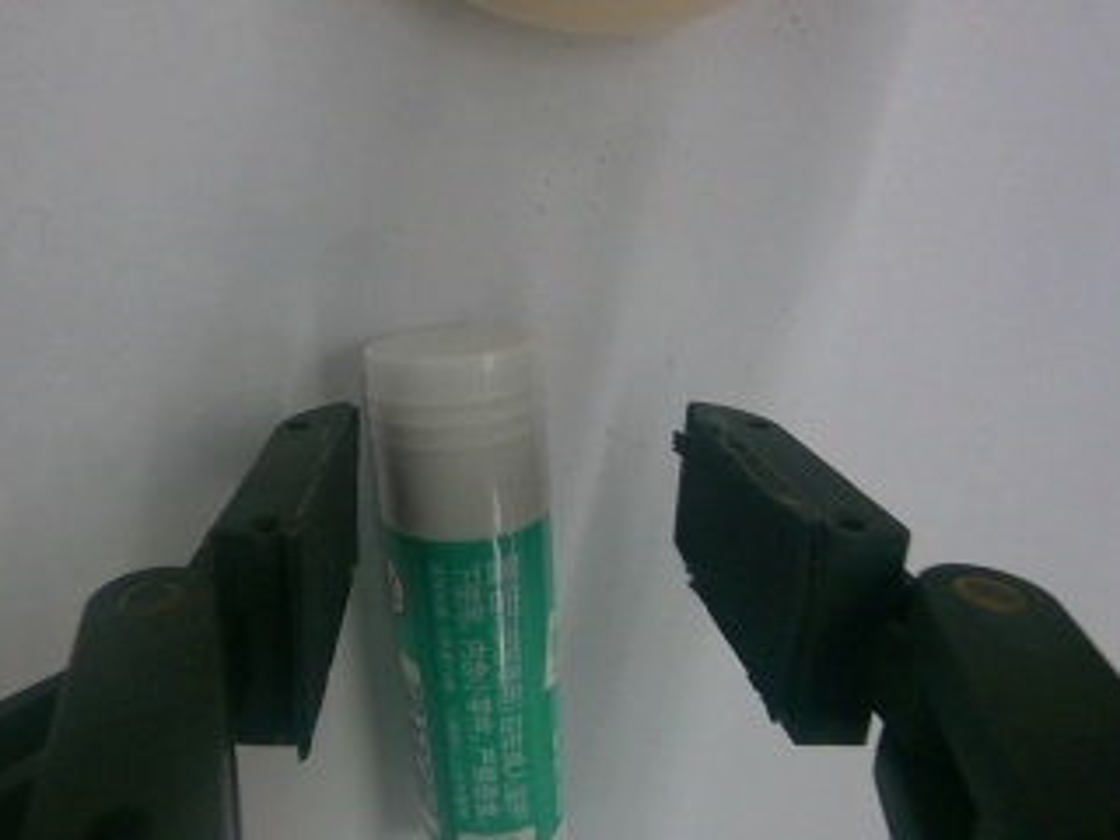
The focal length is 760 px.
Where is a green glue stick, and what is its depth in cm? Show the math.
Location: (463, 579)
Opposite edges: (390, 591), (551, 577)
Size in pixels = √((551 - 390)² + (591 - 577)²) = 162 px
Actual size ≈ 2.4 cm
Distance = focal length × actual size / size in pixels = 760 × 2.4 / 162 = 11.3 cm
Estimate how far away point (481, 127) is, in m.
0.117
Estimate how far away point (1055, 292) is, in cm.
17.7
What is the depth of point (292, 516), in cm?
7.2
